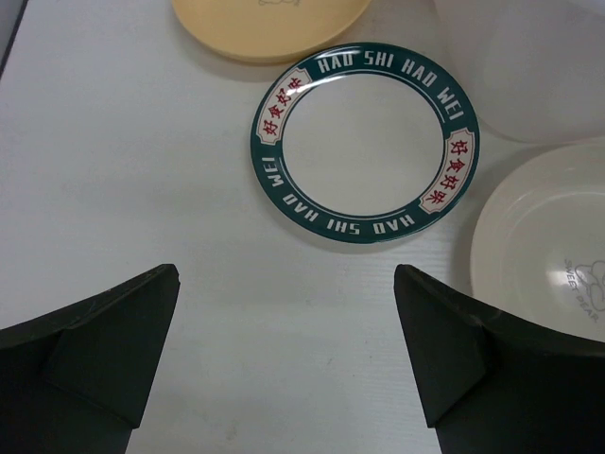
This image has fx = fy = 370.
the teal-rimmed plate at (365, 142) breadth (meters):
0.180
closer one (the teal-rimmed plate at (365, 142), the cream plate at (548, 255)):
cream plate
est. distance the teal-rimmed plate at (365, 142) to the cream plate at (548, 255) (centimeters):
16.3
